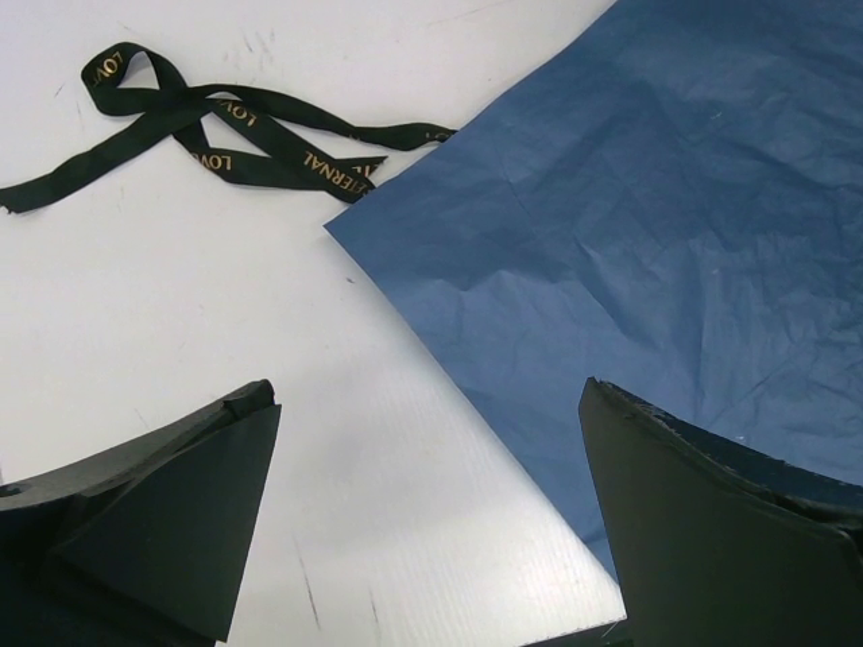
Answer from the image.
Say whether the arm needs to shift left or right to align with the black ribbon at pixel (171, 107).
left
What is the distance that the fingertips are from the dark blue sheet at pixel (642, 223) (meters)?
approx. 0.278 m
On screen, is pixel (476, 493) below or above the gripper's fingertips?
below
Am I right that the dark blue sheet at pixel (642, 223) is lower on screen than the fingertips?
no
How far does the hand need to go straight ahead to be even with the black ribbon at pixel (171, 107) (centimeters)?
approx. 30.6 cm
